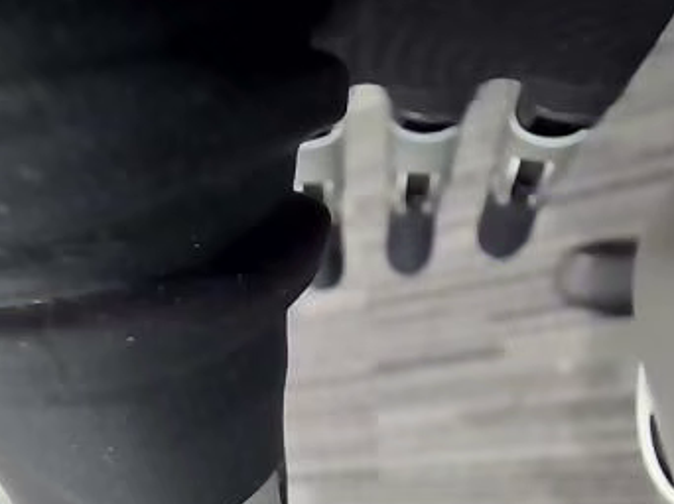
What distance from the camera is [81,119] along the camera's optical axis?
0.048 metres

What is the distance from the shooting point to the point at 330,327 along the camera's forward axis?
648mm

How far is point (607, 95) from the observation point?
120 mm

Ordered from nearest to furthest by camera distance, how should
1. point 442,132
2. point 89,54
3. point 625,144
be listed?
point 89,54 → point 442,132 → point 625,144

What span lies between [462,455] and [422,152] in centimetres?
48.1

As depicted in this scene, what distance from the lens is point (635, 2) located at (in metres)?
0.092

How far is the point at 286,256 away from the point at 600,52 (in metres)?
0.069

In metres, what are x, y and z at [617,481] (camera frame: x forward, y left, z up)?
(0.507, -0.256, -0.208)

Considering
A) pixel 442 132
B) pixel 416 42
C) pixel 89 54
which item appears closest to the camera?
pixel 89 54

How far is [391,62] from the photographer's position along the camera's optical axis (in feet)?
0.330

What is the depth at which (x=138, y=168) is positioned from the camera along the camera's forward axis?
0.165 feet

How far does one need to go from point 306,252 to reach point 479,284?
0.539m

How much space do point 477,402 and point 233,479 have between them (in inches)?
21.32

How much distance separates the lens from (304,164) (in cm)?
15.0

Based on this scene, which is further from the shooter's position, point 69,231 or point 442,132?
point 442,132

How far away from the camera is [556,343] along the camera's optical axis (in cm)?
54.7

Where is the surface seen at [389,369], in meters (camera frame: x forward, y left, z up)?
(0.613, -0.055, -0.124)

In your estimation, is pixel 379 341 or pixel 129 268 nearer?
pixel 129 268

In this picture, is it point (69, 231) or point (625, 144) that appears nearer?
point (69, 231)

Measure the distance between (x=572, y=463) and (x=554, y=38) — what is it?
1.707ft

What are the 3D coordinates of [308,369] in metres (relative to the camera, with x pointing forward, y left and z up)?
(0.654, 0.032, -0.131)

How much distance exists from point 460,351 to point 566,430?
0.125 metres

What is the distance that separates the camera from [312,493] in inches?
24.88
